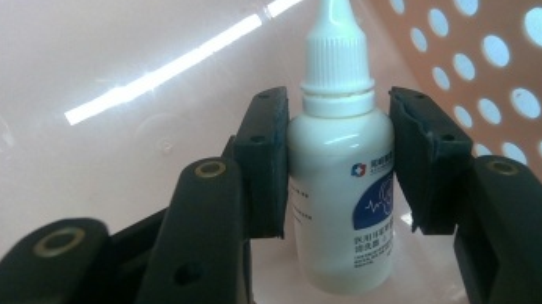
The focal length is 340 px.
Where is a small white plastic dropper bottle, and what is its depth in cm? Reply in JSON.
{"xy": [339, 154], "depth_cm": 8.6}
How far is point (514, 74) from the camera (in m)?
0.08
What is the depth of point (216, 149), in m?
0.13
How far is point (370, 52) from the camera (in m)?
0.14
